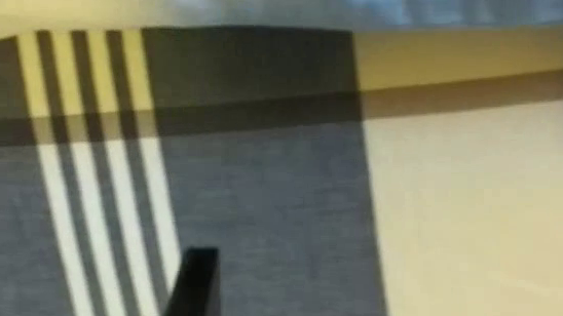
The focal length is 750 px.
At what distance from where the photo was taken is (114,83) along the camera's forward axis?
21.6cm

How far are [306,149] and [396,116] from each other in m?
0.028

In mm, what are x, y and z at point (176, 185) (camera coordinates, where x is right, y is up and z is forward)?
(-32, -8, 226)

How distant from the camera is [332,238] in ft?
0.763

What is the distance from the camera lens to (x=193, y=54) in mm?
213

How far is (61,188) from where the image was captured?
0.226 m

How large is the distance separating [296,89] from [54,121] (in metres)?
0.071

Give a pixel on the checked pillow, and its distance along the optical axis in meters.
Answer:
[497, 216], 0.232 meters

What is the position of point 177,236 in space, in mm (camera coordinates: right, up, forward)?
(-32, -24, 231)

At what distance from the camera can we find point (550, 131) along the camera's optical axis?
8.76 inches

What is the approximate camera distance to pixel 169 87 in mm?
216

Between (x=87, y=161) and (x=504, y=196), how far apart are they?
0.413ft

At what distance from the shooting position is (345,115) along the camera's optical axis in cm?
21.9

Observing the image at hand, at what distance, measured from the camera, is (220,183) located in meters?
0.226
